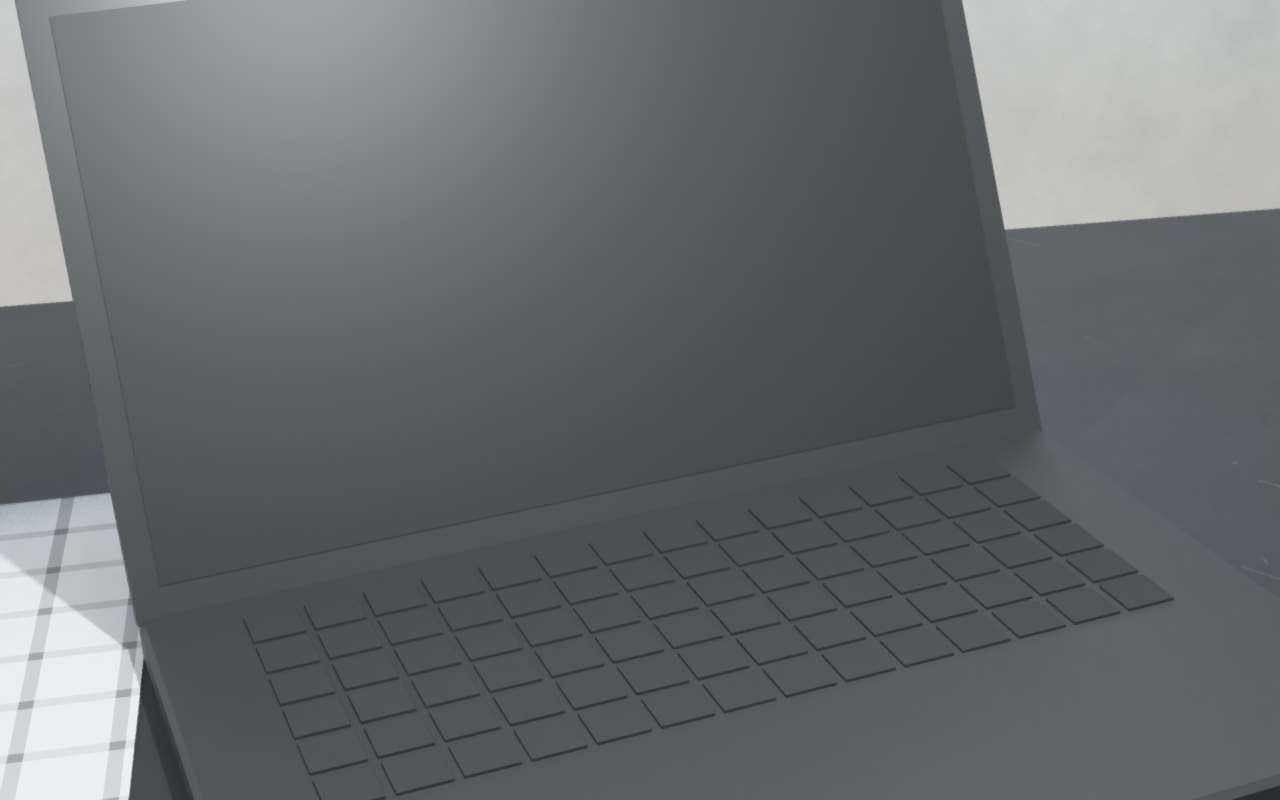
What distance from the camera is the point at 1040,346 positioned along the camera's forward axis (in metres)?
0.832

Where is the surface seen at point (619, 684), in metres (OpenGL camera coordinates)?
(-0.006, -0.082, -0.582)

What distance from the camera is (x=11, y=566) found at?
0.689 m

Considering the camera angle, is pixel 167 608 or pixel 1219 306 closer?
pixel 167 608

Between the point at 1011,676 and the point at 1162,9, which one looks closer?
the point at 1011,676

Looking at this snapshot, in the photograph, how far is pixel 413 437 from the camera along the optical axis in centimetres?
65.6

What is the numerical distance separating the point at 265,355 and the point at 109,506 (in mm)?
124

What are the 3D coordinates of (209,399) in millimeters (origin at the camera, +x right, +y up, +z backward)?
(-136, 0, -636)

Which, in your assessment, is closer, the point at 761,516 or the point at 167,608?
the point at 167,608

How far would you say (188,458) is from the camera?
2.077ft

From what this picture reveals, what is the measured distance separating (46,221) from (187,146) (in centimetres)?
40.9

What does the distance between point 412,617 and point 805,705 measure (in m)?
0.129

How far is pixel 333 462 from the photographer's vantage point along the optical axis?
2.124ft

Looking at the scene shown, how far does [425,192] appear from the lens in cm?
66.1

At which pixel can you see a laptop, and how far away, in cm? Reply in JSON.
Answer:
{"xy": [606, 415], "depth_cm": 67.7}

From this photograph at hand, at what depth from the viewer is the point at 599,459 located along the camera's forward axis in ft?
2.217

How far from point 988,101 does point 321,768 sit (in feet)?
2.039

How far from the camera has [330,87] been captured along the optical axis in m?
0.652
